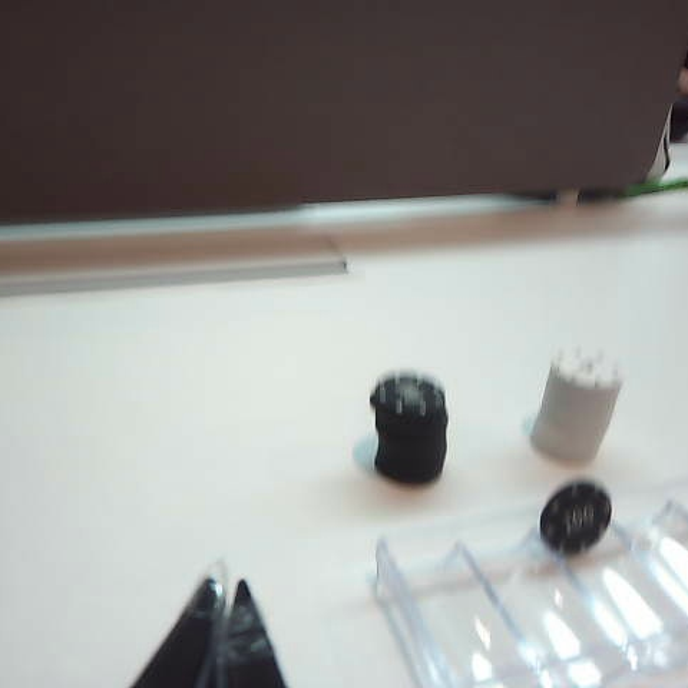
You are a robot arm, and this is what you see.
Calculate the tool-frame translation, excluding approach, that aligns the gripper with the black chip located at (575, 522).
It's 14.6 cm to the right and 14.7 cm down.

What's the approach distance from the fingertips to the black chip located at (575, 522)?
17.0 cm ahead.

